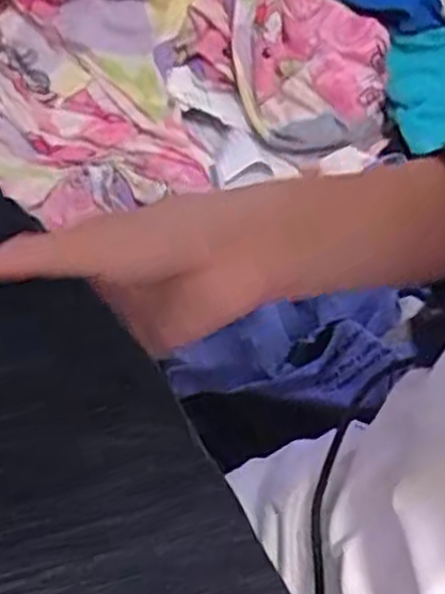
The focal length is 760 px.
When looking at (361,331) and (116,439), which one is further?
(361,331)

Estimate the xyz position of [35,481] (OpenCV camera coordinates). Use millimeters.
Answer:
(-74, 73, 292)

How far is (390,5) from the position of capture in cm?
78.1

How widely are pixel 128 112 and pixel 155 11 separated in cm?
10.2

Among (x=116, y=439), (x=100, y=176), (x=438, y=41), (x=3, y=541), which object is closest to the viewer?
(x=3, y=541)

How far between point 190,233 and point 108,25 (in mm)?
456

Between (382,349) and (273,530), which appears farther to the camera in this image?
(382,349)

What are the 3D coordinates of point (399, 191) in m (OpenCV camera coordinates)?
(0.091, -0.052, 0.408)

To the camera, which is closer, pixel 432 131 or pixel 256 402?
pixel 256 402

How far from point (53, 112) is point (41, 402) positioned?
1.551 ft

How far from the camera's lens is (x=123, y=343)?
341 millimetres

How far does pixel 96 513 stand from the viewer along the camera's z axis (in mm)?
290

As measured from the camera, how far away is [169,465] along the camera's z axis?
12.09 inches

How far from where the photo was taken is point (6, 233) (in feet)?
1.153

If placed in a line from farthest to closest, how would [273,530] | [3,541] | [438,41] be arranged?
[438,41]
[273,530]
[3,541]

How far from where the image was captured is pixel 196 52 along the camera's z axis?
763mm

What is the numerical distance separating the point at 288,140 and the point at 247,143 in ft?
0.128

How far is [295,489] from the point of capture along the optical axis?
410 millimetres

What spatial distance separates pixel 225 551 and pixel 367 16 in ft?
2.019

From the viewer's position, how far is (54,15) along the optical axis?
2.465 ft

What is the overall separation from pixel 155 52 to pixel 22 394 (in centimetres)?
50.5

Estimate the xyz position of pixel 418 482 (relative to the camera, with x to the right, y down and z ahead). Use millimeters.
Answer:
(82, 78, 315)

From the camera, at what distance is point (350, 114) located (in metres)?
0.738
